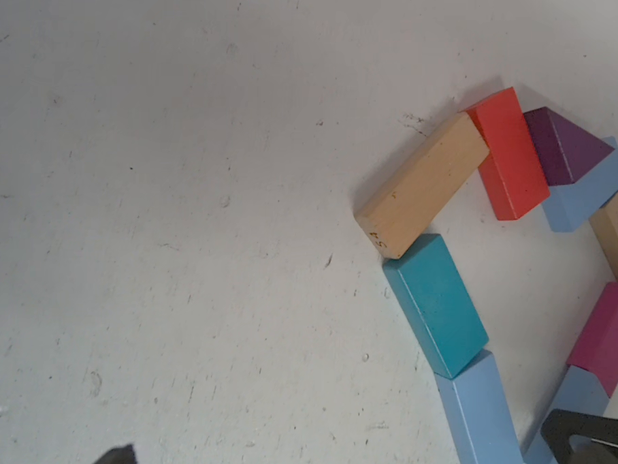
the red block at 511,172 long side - 2.4 inches.
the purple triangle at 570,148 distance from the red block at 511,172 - 1.4 inches.
